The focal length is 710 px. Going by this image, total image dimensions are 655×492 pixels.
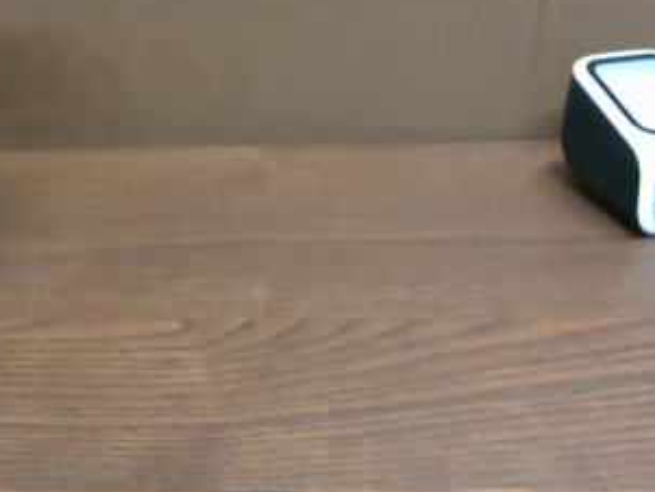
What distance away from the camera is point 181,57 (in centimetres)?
59.8

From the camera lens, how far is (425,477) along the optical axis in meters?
0.306

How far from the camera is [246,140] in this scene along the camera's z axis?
2.083 feet

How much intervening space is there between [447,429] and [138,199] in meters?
0.310

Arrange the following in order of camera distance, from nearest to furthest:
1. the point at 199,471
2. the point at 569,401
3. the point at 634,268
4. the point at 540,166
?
the point at 199,471 < the point at 569,401 < the point at 634,268 < the point at 540,166

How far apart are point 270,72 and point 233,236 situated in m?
0.186

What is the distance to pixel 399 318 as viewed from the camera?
1.320 feet

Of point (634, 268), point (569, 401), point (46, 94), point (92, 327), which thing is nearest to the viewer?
point (569, 401)

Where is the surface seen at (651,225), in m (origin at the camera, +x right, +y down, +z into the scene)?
(0.212, -0.014, 0.471)

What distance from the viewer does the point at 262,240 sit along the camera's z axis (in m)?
0.479

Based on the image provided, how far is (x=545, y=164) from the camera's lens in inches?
22.63

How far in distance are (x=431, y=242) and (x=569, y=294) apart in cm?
9.5

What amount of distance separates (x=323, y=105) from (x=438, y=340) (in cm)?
29.7

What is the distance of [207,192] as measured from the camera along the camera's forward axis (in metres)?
0.543

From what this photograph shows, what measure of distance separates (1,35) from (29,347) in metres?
0.338

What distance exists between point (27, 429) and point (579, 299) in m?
0.306

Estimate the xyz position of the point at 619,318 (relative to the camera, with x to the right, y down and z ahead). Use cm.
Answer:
(16.2, 4.0, 40.0)

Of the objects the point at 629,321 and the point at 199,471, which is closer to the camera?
the point at 199,471

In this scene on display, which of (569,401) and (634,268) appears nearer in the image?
(569,401)

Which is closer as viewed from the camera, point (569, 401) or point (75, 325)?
point (569, 401)

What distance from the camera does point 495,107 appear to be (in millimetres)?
615

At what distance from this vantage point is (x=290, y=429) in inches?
13.00

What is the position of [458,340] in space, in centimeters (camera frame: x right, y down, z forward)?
(7.0, 5.1, 38.5)
